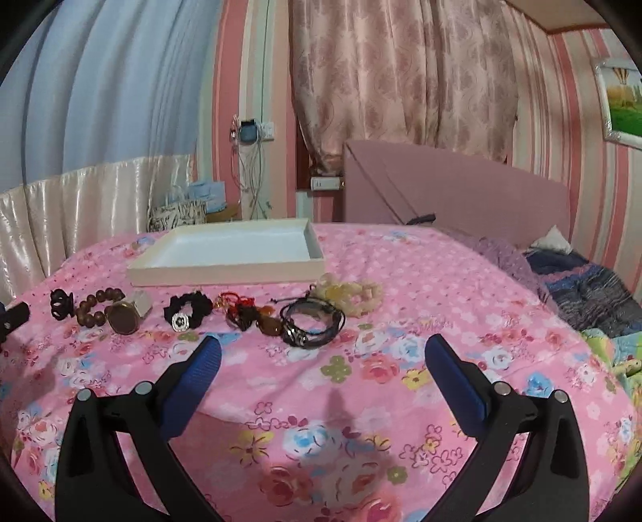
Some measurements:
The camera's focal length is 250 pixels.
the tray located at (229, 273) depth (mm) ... 336
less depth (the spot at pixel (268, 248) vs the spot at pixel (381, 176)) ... spot at pixel (268, 248)
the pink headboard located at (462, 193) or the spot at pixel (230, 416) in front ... spot at pixel (230, 416)
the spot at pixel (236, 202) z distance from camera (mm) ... 1221
